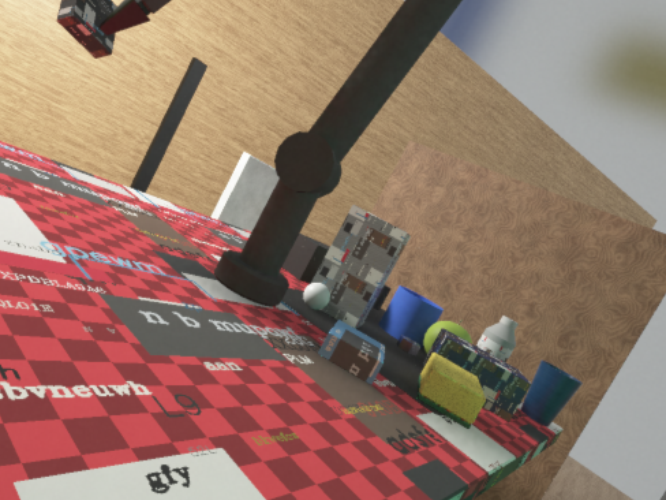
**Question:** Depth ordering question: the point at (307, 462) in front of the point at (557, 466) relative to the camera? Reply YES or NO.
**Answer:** YES.

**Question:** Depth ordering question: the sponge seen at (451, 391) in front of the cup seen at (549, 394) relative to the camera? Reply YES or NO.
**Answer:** YES.

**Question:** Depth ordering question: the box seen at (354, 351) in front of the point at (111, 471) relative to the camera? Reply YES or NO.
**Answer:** NO.

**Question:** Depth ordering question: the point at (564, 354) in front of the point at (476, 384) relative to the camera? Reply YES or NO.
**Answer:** NO.

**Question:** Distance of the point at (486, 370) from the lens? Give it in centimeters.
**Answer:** ~67.0cm.

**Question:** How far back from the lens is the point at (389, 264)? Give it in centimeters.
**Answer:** ~71.4cm.

